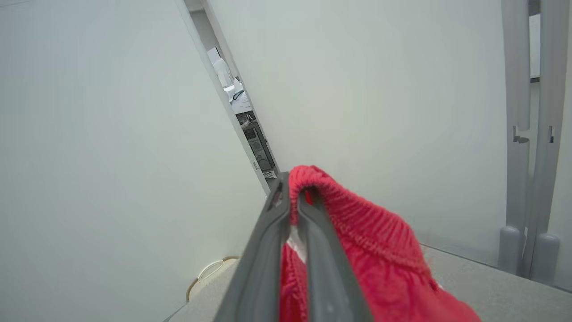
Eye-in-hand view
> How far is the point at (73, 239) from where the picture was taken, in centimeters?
approx. 60.3 cm
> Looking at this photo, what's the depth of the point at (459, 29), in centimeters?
approx. 35.6 cm
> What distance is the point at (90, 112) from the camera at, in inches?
approx. 23.3 in
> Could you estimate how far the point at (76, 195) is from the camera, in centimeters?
approx. 59.5 cm
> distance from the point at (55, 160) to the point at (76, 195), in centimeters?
approx. 10.6 cm
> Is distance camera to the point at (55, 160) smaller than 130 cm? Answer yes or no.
yes
